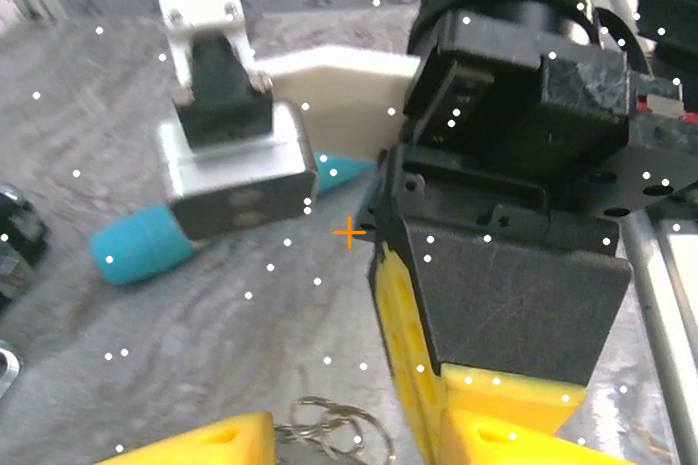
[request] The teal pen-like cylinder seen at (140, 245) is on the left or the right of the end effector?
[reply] left
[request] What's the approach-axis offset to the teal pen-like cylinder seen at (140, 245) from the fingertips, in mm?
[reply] 232 millimeters
